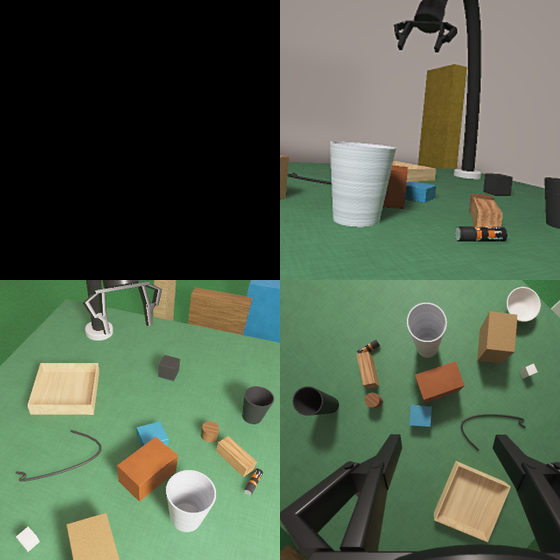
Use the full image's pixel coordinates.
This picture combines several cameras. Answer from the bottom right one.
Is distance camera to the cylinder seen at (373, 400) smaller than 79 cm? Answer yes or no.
yes

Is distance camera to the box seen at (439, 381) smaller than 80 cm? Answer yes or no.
yes

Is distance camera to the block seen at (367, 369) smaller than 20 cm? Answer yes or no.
no

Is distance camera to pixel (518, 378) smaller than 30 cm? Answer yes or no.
no

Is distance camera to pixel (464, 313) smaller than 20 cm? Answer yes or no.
no

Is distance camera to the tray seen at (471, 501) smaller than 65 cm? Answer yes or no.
yes

